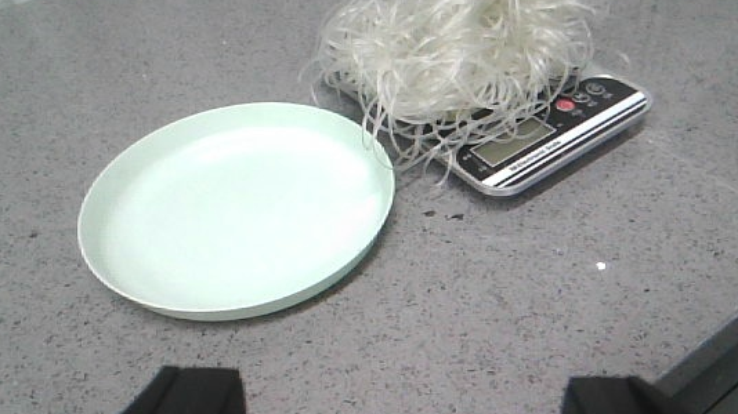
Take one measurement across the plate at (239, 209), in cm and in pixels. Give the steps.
Actual size: about 18.0 cm
Edge pixels: (79, 243), (393, 181)
Size in pixels = sqrt((393 - 79)^2 + (243 - 181)^2) = 320 px
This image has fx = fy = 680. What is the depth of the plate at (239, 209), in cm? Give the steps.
Distance from the camera = focal length * actual size / size in pixels = 680 * 18.0 / 320 = 38.2 cm
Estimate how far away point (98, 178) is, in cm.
41.7
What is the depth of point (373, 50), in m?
0.409
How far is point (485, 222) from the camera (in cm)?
40.4
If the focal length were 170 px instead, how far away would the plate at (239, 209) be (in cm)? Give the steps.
Distance from the camera = focal length * actual size / size in pixels = 170 * 18.0 / 320 = 9.6 cm
